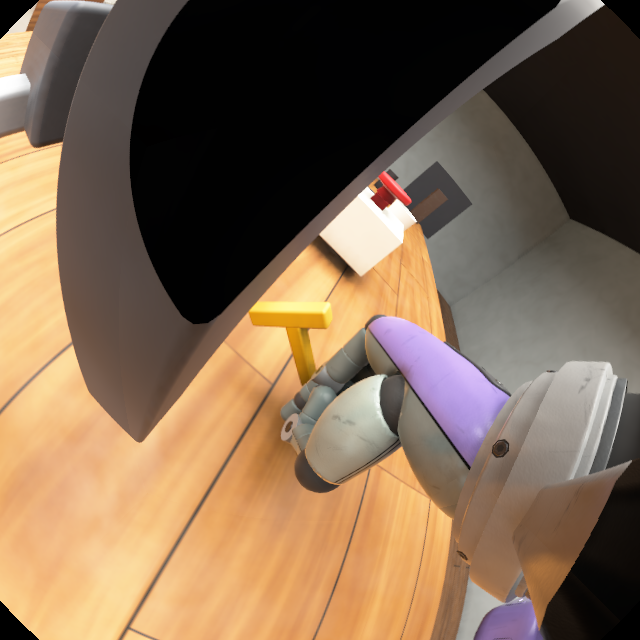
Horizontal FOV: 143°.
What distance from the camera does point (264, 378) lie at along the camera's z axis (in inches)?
7.50

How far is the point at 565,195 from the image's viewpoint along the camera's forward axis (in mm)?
2637

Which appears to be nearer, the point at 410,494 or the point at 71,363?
the point at 71,363

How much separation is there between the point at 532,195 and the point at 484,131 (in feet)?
4.736

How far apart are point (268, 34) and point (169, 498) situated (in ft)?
0.583

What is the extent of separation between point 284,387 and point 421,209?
5.452 ft

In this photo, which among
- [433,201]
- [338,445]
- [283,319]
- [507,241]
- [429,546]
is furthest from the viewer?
[507,241]

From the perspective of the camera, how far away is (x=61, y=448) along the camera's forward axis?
0.071m

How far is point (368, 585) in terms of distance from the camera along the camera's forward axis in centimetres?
12.8

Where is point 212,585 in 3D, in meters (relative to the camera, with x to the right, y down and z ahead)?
(-0.061, 0.150, 0.079)

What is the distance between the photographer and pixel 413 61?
2.1 cm

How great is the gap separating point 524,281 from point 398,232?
4.557 m

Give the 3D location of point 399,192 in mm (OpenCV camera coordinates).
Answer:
(107, -171, 304)

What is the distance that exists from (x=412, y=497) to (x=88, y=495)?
0.284 m

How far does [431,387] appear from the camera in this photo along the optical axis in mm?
66

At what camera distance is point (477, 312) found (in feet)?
13.070

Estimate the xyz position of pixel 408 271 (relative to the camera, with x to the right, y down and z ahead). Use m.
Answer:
(0.238, -0.131, 0.654)

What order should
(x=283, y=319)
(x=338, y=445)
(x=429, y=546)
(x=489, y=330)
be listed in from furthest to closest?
(x=489, y=330)
(x=429, y=546)
(x=283, y=319)
(x=338, y=445)

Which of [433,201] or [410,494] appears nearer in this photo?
[410,494]

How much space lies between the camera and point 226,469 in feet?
0.435

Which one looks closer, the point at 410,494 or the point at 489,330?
the point at 410,494

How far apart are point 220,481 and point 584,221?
5.511m

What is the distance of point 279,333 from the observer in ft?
0.743
